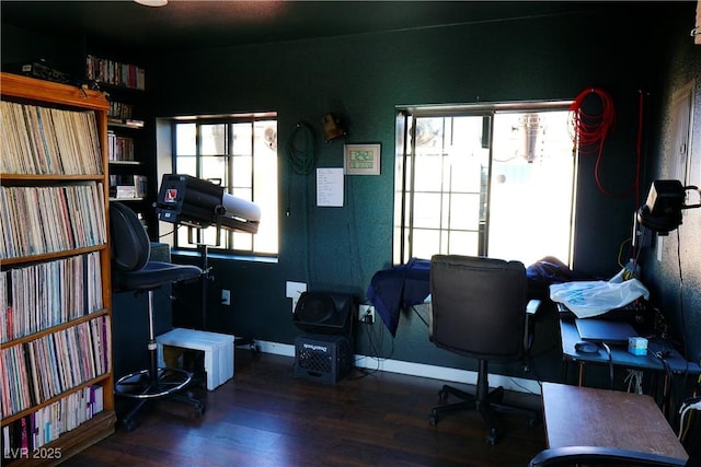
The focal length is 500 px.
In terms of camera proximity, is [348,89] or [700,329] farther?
[348,89]

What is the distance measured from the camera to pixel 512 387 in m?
3.44

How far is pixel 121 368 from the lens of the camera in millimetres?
3219

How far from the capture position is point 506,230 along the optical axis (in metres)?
3.59

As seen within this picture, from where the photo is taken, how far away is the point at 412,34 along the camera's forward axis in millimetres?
3494

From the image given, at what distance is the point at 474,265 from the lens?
2.59 m

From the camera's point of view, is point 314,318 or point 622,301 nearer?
point 622,301

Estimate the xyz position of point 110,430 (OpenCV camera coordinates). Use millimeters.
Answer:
(-1310, 1074, 2740)

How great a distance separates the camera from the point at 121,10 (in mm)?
3176

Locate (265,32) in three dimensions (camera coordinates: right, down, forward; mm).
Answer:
(-608, -1444, 3604)

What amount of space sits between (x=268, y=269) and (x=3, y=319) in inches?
81.3

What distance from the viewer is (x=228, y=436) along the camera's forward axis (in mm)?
2740

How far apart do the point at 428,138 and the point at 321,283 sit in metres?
1.38

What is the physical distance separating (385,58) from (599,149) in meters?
1.56

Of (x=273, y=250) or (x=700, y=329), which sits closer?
(x=700, y=329)

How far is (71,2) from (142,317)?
201 cm

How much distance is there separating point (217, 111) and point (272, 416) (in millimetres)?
2450

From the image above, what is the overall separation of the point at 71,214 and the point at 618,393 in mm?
2521

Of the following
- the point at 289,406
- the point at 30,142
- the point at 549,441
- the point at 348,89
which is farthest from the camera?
the point at 348,89

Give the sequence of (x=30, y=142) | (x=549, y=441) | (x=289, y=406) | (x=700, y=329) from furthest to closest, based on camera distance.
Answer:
(x=289, y=406) > (x=30, y=142) > (x=700, y=329) > (x=549, y=441)

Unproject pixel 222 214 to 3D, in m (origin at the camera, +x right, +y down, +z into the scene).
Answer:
(-0.83, -0.12, 3.26)

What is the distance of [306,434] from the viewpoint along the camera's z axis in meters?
2.77

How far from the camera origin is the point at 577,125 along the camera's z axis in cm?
316
